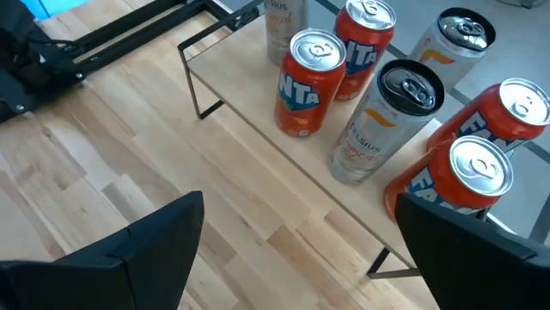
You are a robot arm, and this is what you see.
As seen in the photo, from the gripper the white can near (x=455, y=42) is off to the right.
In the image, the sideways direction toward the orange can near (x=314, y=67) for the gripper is right.
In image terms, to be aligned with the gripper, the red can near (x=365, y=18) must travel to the left.
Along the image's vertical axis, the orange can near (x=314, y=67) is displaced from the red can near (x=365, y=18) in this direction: down.
